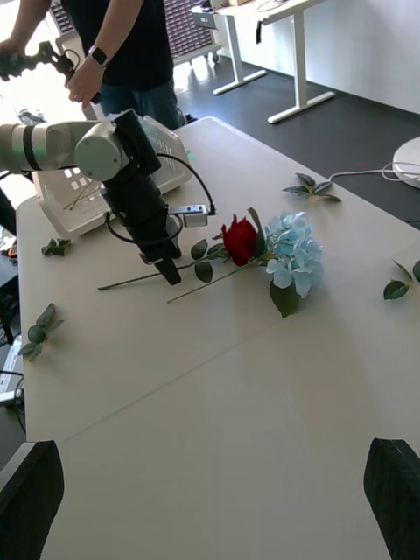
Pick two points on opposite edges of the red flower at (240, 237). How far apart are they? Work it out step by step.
Actual size ≈ 6.2 cm
Endpoints: (225, 248), (254, 229)
Size in pixels = √((254 − 225)² + (248 − 229)²) = 35 px
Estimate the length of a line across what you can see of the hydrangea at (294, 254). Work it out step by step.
Actual size ≈ 8.1 cm
Endpoints: (270, 255), (321, 254)
Size in pixels = √((321 − 270)² + (255 − 254)²) = 51 px
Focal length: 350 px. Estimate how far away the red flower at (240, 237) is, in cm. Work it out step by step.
Distance = focal length × actual size / size in pixels = 350 × 6.2 / 35 = 62.0 cm
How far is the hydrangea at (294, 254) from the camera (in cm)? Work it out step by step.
Distance = focal length × actual size / size in pixels = 350 × 8.1 / 51 = 55.6 cm
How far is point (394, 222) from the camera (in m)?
0.629
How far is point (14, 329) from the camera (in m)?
1.798
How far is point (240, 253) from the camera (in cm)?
61.3
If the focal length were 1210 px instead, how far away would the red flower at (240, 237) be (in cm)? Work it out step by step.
Distance = focal length × actual size / size in pixels = 1210 × 6.2 / 35 = 214.3 cm
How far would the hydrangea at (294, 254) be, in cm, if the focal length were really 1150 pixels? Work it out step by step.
Distance = focal length × actual size / size in pixels = 1150 × 8.1 / 51 = 182.6 cm
